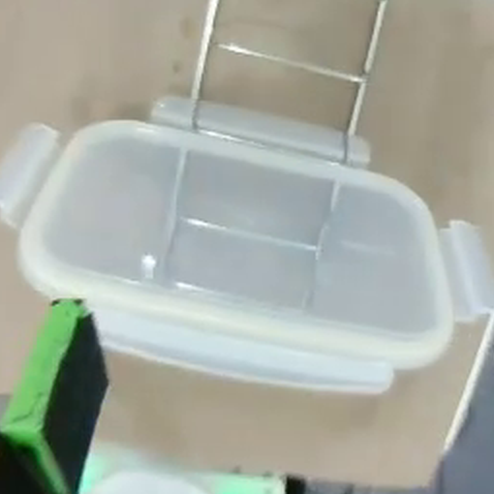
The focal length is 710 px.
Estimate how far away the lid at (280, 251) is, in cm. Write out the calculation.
Physical span ≈ 18.5 cm
Endpoints: (38, 198), (448, 288)
Span in pixels = √((448 − 38)² + (288 − 198)²) = 420 px
Distance from the camera = focal length × physical span / span in pixels = 710 × 18.5 / 420 = 31.3 cm
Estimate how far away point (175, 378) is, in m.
0.435
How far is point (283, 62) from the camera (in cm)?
39.0
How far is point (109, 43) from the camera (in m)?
0.382
